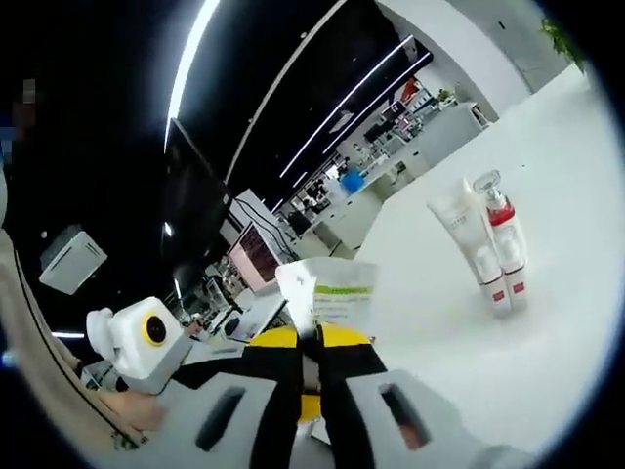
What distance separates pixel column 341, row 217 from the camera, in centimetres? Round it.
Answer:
About 302 centimetres.
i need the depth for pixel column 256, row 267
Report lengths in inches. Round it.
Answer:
About 30 inches.
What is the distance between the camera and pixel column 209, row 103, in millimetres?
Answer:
About 1856 millimetres.
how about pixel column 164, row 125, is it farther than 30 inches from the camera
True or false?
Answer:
True.
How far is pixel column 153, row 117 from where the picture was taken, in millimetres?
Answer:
About 1329 millimetres.
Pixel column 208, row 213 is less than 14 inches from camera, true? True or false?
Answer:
False.
